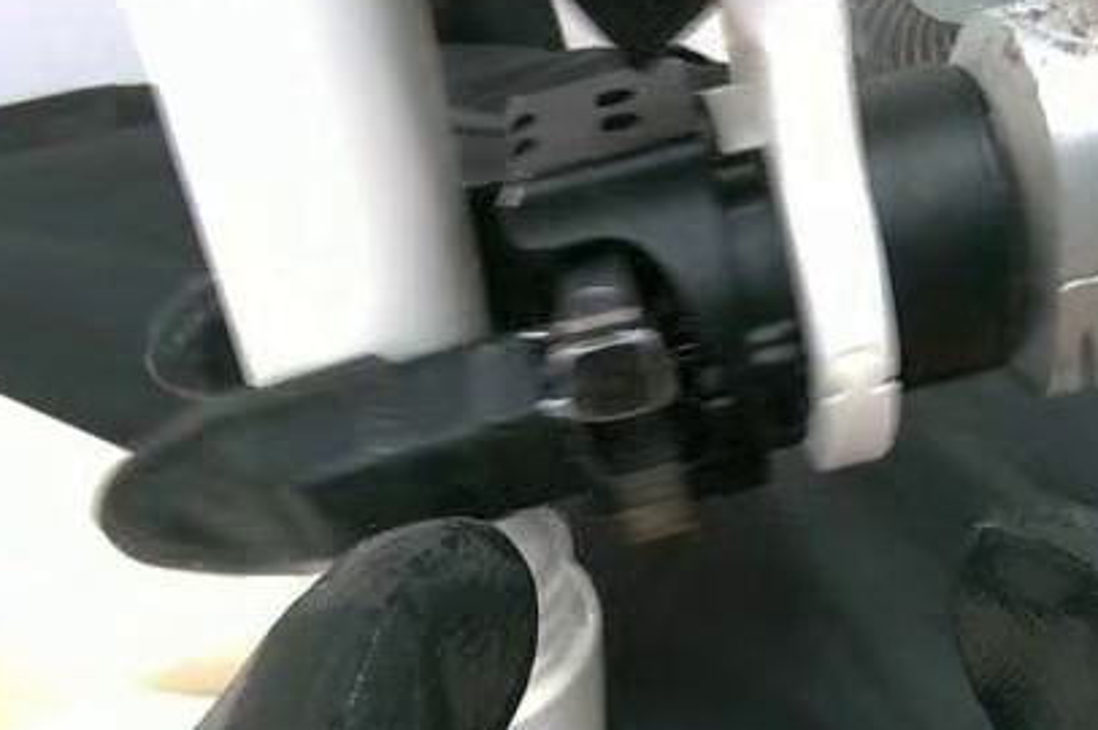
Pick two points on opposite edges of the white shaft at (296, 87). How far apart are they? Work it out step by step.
True size ≈ 3.4 cm
Endpoints: (165, 120), (435, 54)
Apparent size = √((435 - 165)² + (120 - 54)²) = 278 px
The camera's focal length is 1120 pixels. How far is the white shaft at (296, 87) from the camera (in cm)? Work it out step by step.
Depth = focal length × true size / apparent size = 1120 × 3.4 / 278 = 13.7 cm
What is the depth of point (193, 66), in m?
0.131
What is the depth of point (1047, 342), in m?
0.152
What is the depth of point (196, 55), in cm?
13.0
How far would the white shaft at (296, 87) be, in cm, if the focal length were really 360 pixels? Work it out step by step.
Depth = focal length × true size / apparent size = 360 × 3.4 / 278 = 4.4 cm
